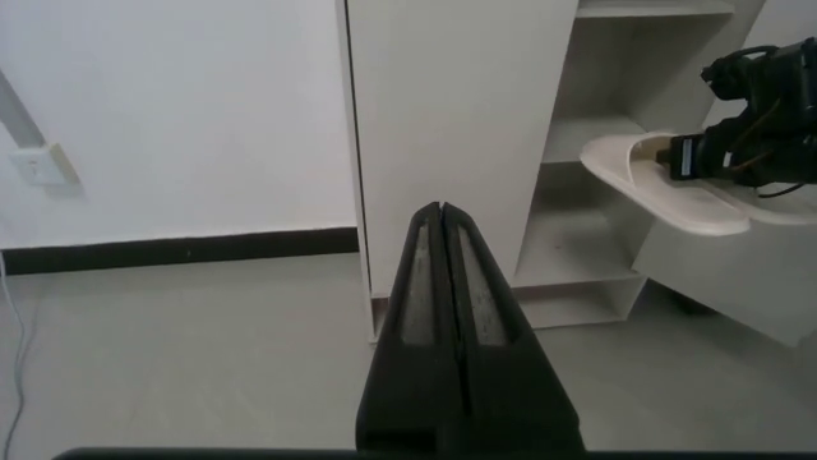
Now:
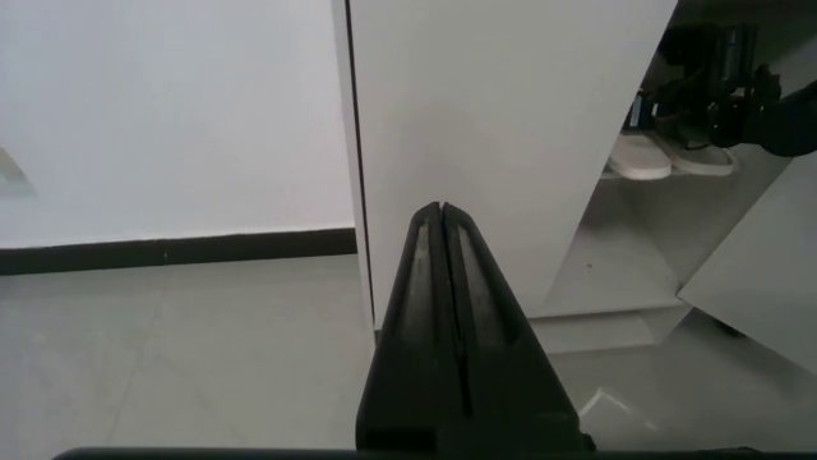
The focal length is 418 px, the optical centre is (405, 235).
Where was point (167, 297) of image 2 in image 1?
[190, 289]
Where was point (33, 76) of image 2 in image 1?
[99, 96]
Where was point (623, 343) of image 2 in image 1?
[590, 320]
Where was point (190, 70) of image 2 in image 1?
[223, 90]
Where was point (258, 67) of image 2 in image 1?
[277, 87]
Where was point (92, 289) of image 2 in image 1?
[123, 283]
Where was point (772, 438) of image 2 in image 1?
[720, 394]
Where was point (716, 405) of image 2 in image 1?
[672, 369]
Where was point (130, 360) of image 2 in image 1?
[157, 340]
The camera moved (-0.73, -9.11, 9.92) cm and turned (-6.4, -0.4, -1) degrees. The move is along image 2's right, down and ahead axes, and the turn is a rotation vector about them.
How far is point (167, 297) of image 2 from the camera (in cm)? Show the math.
Same point in image 1: (190, 289)
Lens distortion: small
With the camera's turn undone = (190, 289) rotated by (6.4, 0.4, 1) degrees = (195, 238)
Parallax in y = 238 - 297 = -59 px
Pixels from centre = 238 - 235 = 3 px
Depth = (focal length * move down - pixels from centre * move ahead) / parallax = (418 * (-9.11) - 3 * 9.92) / (-59) = (-3807.98 - 29.76) / (-59) = -3837.74 / (-59) = 65.0 cm
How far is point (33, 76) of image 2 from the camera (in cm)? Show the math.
Same point in image 1: (99, 96)
Lens distortion: small
With the camera's turn undone = (99, 96) rotated by (6.4, 0.4, 1) degrees = (93, 37)
Parallax in x = 93 - 33 = 60 px
Pixels from centre = 93 - 405 = -312 px
Depth = (focal length * move right - pixels from centre * move ahead) / parallax = (418 * (-0.73) - (-312) * 9.92) / 60 = (-305.14 - (-3095.04)) / 60 = 2789.9 / 60 = 46.5 cm
